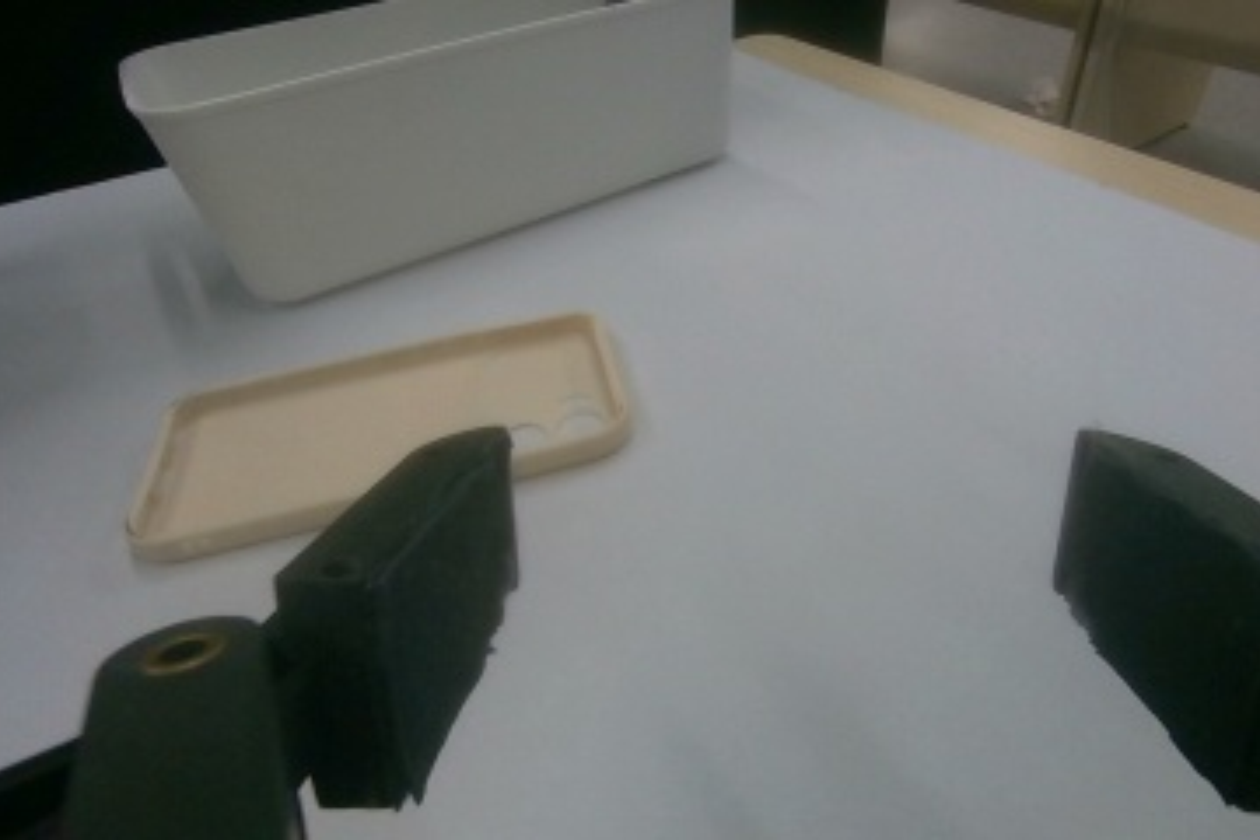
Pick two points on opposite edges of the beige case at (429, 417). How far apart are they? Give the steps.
True span ≈ 17.1 cm
Edge pixels: (142, 489), (618, 371)
Apparent span = √((618 - 142)² + (489 - 371)²) = 490 px
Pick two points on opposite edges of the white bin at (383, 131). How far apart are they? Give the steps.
True span ≈ 25.6 cm
Edge pixels: (184, 181), (726, 73)
Apparent span = √((726 - 184)² + (181 - 73)²) = 553 px
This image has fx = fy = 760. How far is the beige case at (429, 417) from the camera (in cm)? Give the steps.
Depth = focal length × true span / apparent span = 760 × 17.1 / 490 = 26.5 cm
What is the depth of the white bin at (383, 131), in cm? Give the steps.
Depth = focal length × true span / apparent span = 760 × 25.6 / 553 = 35.2 cm
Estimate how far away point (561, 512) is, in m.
0.254
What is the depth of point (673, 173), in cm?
42.8
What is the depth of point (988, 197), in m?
0.394
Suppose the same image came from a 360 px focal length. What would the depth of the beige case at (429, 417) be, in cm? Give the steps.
Depth = focal length × true span / apparent span = 360 × 17.1 / 490 = 12.6 cm
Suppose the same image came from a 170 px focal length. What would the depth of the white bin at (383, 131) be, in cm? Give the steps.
Depth = focal length × true span / apparent span = 170 × 25.6 / 553 = 7.9 cm
